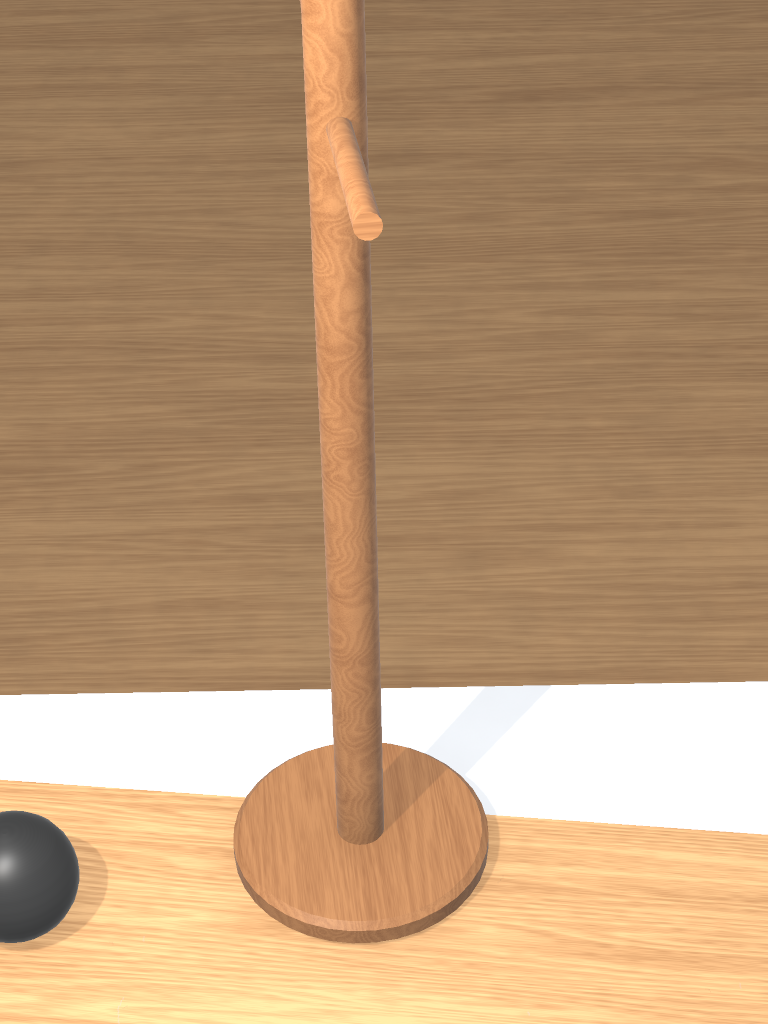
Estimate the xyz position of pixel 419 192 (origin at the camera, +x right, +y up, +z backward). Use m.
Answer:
(0.052, 0.468, -3.031)

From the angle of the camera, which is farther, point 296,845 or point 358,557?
point 296,845

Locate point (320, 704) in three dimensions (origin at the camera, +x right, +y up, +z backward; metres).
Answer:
(-0.031, -0.095, -1.026)

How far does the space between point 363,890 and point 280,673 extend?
1.32m

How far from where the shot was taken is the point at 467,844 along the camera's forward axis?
0.93 meters

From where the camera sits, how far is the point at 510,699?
102.6 centimetres

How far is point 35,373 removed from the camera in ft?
8.79

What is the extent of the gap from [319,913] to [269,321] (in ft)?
6.30

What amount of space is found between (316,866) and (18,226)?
2.19m

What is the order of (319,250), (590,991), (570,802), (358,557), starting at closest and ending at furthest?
(319,250) < (358,557) < (590,991) < (570,802)

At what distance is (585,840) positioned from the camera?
0.95 m

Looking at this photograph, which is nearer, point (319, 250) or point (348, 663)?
point (319, 250)

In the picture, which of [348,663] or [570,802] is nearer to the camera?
[348,663]

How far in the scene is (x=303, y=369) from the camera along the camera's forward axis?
267.7 centimetres

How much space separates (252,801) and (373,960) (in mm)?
100

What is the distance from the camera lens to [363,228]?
0.63 meters

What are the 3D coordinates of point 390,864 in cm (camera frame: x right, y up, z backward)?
(0.3, -15.7, -92.1)

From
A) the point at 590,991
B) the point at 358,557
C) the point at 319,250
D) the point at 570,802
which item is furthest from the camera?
the point at 570,802

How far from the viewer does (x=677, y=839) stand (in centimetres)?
94.8

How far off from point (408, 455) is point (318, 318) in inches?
69.54

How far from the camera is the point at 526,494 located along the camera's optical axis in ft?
8.08

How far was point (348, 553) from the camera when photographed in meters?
0.82

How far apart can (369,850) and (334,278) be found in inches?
11.73
